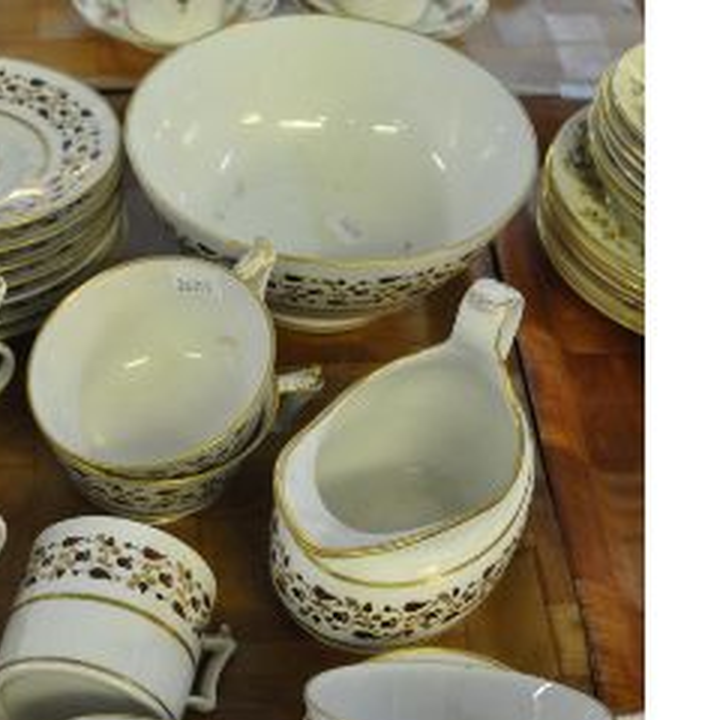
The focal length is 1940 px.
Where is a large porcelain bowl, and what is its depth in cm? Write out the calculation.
Position in the image: (331, 160)
Opposite edges: (127, 127), (529, 190)
Size in pixels = sqrt((529 - 127)^2 + (190 - 127)^2) = 407 px
True size ≈ 16.8 cm
Depth = focal length * true size / size in pixels = 1940 * 16.8 / 407 = 80.1 cm
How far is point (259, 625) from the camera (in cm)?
67.9
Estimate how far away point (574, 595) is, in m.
0.682
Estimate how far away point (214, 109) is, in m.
0.815
